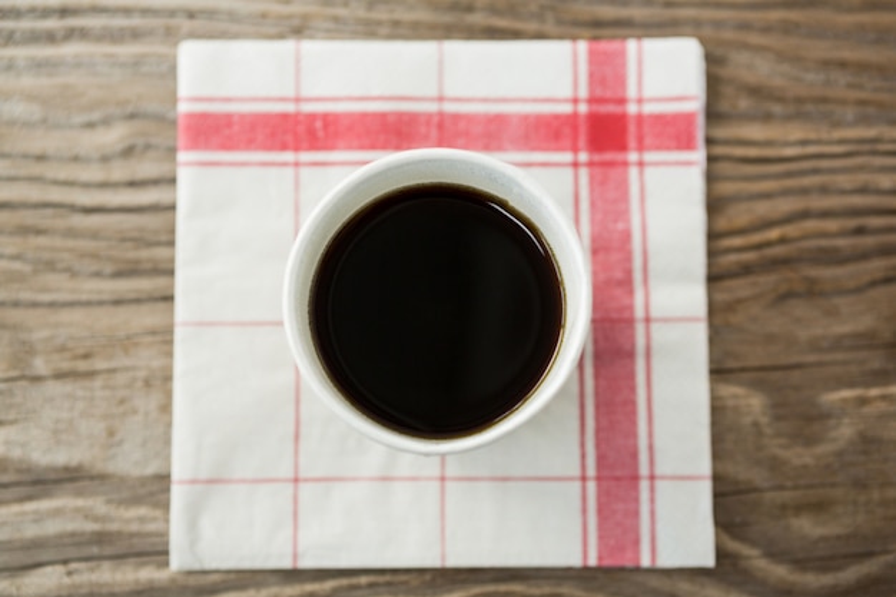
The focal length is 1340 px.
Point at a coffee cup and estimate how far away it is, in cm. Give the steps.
Pixel: (435, 299)
Edge pixels: (292, 351), (581, 248)
Span in the image = sqrt((581 - 292)^2 + (351 - 248)^2) = 307 px
Actual span ≈ 8.8 cm
Depth = focal length * actual span / span in the image = 1340 * 8.8 / 307 = 38.4 cm
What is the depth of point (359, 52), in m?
0.42
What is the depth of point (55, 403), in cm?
42.1
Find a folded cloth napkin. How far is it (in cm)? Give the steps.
Pixel: (505, 486)
Edge pixels: (175, 365), (703, 249)
Span in the image = sqrt((703 - 175)^2 + (365 - 249)^2) = 541 px
Actual span ≈ 16.8 cm
Depth = focal length * actual span / span in the image = 1340 * 16.8 / 541 = 41.6 cm
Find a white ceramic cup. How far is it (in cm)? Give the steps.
Pixel: (455, 175)
Edge pixels: (284, 298), (584, 261)
Span in the image = sqrt((584 - 284)^2 + (298 - 261)^2) = 302 px
Actual span ≈ 8.2 cm
Depth = focal length * actual span / span in the image = 1340 * 8.2 / 302 = 36.4 cm
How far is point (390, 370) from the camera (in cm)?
38.3
